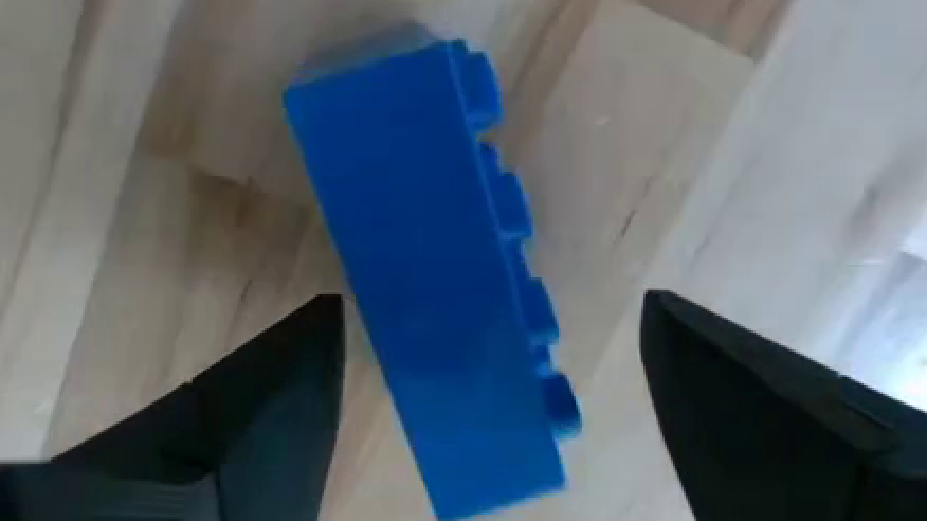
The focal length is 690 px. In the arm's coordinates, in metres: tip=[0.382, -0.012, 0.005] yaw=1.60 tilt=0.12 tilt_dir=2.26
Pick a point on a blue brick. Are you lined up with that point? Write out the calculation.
Blue brick: pixel (428, 274)
Spot straight below the gripper: (502, 317)
Error right in the picture ~ -0.013 m
Error up in the picture ~ 0.014 m
Picture right, in the arm's axes = (cos(yaw), sin(yaw)) = (cos(1.60), sin(1.60)) = (-0.029, 1.000)
Picture up, in the arm's axes = (-sin(yaw), cos(yaw)) = (-1.000, -0.029)
Move = error right * picture right + error up * picture up = -0.013 * (-0.029, 1.000) + 0.014 * (-1.000, -0.029) = (-0.014, -0.013) m
Target = tip + move = (0.382, -0.012) + (-0.014, -0.013) = (0.368, -0.025) m
Distance to move = sqrt((-0.014)**2 + (-0.013)**2) = 0.019 m
Lined up (within 0.02 m)? 0.019 < 0.02, so yes
